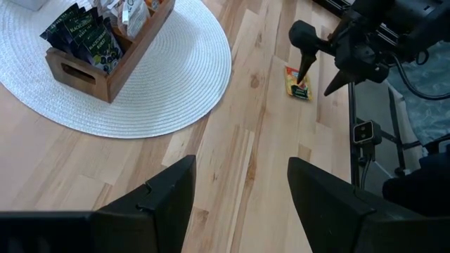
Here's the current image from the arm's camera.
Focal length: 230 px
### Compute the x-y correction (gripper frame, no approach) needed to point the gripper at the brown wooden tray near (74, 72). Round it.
Left by 8 inches and up by 1 inch

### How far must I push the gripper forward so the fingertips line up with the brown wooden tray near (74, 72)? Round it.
8 inches

